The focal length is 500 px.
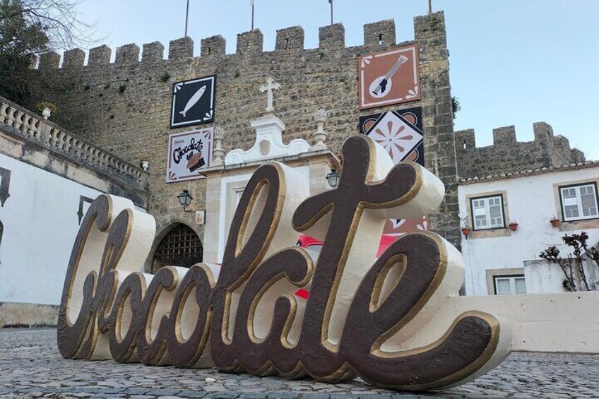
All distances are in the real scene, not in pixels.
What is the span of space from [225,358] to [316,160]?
708 centimetres

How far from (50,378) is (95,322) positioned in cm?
146

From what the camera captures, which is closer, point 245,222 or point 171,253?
point 245,222

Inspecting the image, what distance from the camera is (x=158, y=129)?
16016 mm

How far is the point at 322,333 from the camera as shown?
11.6 ft

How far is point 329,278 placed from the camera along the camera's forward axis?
142 inches

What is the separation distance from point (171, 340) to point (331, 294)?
1.71 metres

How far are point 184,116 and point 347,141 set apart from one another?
12.8m

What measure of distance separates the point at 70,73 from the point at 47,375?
1631cm

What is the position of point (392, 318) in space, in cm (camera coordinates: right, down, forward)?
(59, 76, 317)

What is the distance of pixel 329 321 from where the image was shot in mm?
3561

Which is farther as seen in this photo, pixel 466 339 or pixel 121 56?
pixel 121 56

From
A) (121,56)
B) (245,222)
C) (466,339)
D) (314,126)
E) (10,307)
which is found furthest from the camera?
(121,56)

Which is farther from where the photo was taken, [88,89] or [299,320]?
[88,89]

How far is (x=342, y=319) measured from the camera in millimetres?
3559

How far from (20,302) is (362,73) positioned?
10.4 m

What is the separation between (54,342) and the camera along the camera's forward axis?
24.5 feet

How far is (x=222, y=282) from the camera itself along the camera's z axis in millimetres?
4270

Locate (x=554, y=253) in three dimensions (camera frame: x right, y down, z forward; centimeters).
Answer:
(565, 119, 1109)

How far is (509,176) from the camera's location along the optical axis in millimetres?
12922

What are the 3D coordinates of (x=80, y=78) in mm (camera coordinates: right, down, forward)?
(-7716, -4250, 17594)

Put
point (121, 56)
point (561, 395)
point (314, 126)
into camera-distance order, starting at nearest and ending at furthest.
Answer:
point (561, 395) → point (314, 126) → point (121, 56)

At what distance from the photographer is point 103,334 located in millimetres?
4988
